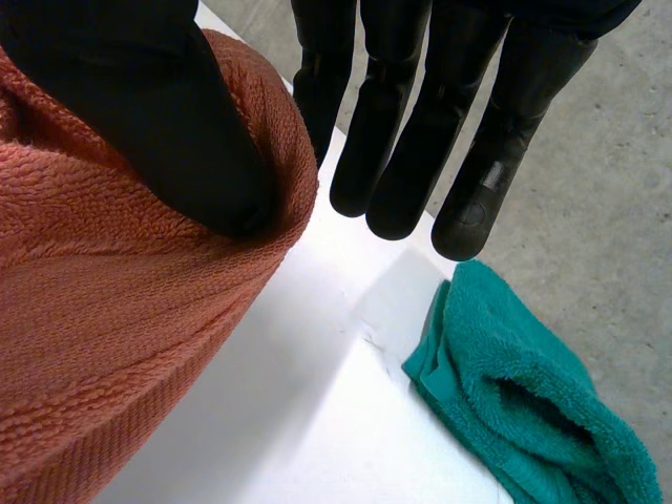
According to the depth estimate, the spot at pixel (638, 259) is 55.3 centimetres from the camera.
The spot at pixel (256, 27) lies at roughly 62.8 centimetres from the camera.
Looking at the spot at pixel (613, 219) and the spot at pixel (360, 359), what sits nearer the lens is the spot at pixel (360, 359).
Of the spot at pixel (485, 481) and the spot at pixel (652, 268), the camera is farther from the spot at pixel (652, 268).
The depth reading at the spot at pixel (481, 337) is 24.5 centimetres.
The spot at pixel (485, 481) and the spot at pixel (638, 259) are 46.1 centimetres apart.
